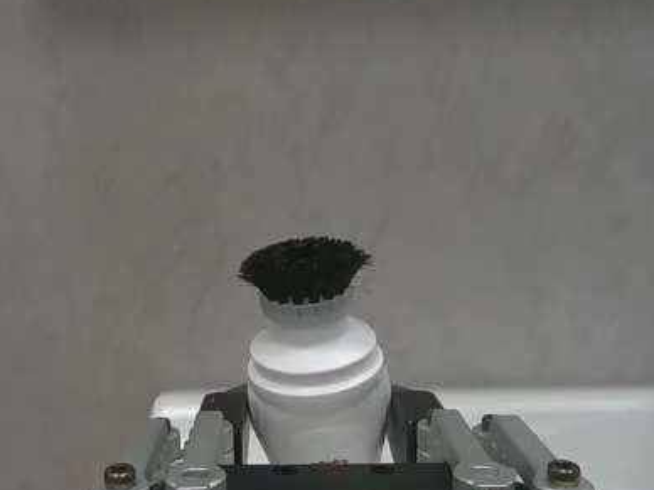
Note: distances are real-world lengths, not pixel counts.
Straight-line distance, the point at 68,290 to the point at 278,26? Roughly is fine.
22 centimetres
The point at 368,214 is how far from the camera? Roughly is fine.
42 centimetres
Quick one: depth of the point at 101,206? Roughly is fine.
42 centimetres
